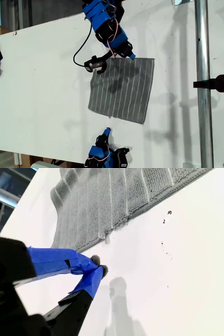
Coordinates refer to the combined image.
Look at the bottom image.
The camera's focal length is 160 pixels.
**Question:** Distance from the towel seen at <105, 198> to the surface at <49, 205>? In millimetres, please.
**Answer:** 244

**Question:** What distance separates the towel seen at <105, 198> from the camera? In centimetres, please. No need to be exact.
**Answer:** 22

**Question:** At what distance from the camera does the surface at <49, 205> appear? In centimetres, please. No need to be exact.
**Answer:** 41

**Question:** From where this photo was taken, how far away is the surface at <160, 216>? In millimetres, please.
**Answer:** 149

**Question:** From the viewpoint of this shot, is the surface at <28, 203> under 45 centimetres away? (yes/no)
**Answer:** No.

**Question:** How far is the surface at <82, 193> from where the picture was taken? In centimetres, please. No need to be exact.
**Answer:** 28

